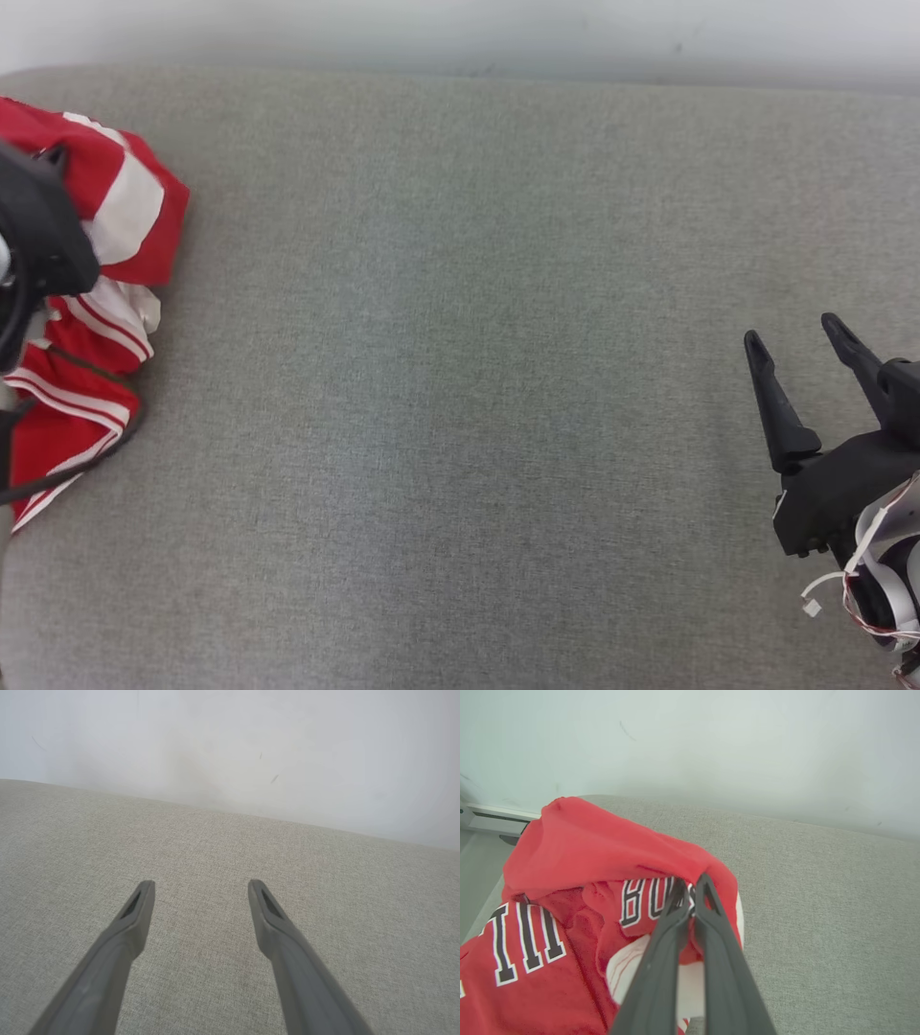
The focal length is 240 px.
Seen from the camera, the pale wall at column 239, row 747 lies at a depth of 0.415 meters.
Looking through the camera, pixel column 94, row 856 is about 0.231 meters away.
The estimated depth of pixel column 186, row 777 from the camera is 0.474 meters.
